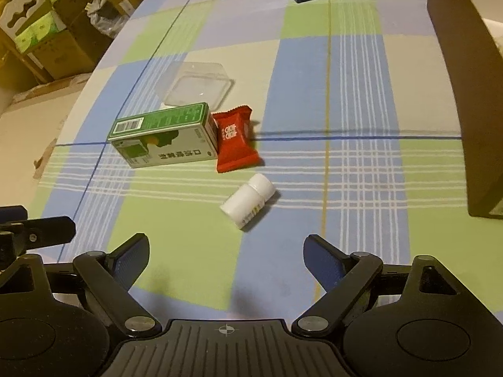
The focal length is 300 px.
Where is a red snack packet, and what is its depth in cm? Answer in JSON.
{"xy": [236, 140], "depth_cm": 29.3}
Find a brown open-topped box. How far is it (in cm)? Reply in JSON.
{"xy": [475, 100], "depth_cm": 18.7}
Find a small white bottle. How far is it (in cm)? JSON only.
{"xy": [249, 199], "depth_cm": 25.1}
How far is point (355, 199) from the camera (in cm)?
24.2
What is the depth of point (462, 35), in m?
0.203
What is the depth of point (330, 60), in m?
0.336
